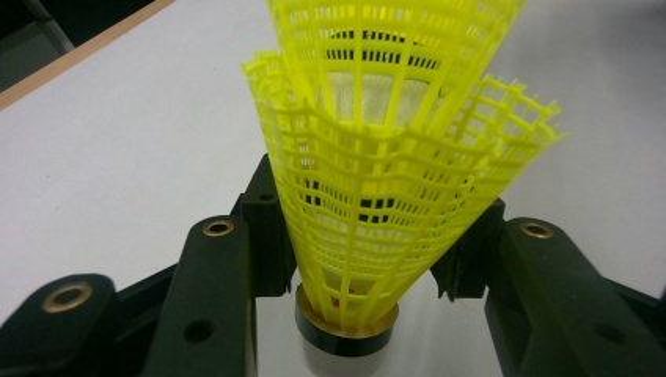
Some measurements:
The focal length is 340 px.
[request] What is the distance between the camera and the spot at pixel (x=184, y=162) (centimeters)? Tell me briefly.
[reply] The z-distance from the camera to the spot at pixel (x=184, y=162) is 21.4 cm.
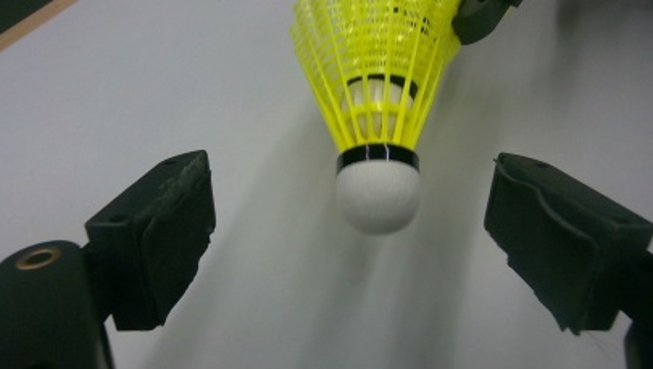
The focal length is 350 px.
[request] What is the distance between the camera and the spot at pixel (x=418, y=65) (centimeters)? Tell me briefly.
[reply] The z-distance from the camera to the spot at pixel (x=418, y=65) is 12.0 cm.
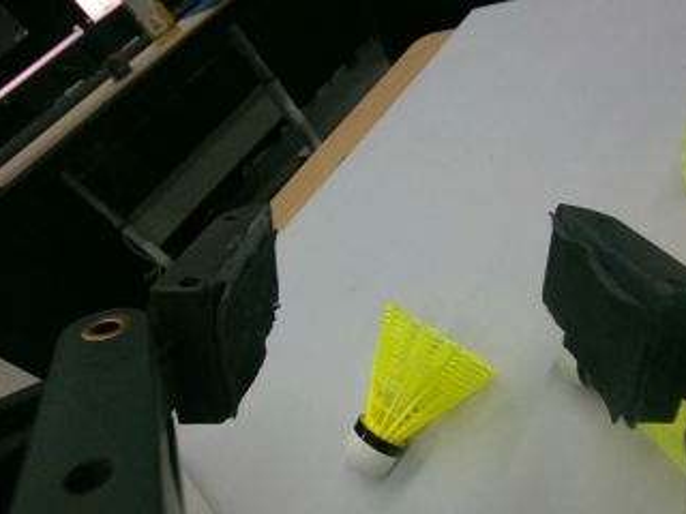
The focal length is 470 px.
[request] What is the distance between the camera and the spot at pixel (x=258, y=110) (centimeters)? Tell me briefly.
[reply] The z-distance from the camera to the spot at pixel (x=258, y=110) is 183.6 cm.
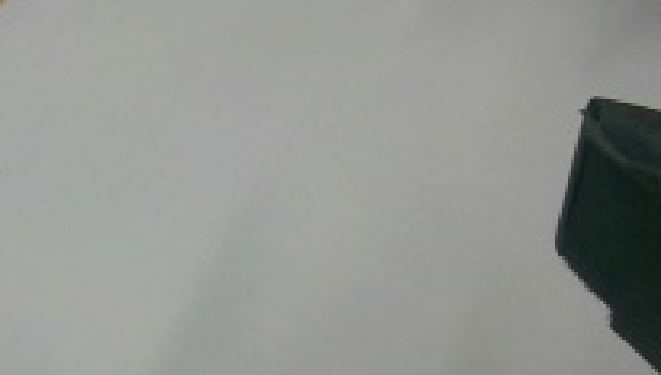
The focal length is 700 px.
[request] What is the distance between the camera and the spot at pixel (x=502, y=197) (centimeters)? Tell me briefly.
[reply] The z-distance from the camera to the spot at pixel (x=502, y=197) is 22.9 cm.
